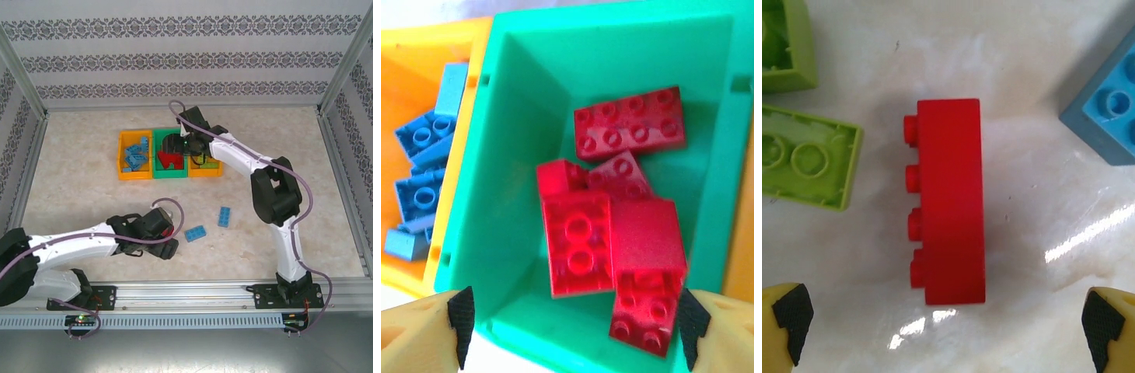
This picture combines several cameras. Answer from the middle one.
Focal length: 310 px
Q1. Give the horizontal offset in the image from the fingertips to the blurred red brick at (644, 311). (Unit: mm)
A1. 37 mm to the right

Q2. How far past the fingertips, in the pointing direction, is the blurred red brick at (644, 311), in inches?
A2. Roughly 1.8 in

